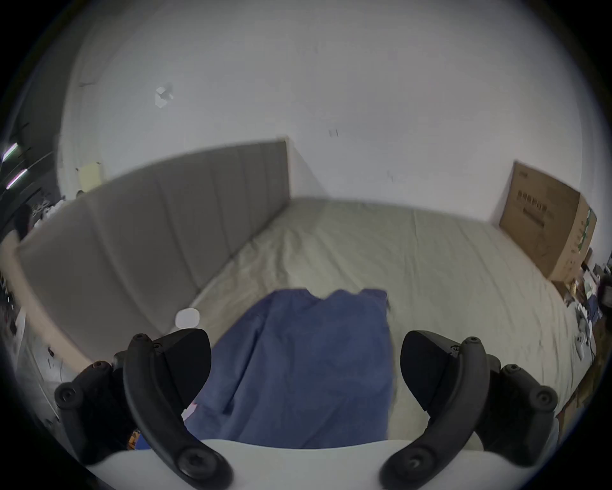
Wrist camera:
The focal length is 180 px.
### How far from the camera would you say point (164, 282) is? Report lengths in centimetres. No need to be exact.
31cm

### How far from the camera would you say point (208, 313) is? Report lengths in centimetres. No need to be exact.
37cm

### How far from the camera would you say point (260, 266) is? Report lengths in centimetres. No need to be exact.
51cm

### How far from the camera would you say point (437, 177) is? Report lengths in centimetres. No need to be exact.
82cm

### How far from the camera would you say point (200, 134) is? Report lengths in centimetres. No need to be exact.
98cm

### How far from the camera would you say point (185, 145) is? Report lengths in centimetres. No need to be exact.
104cm

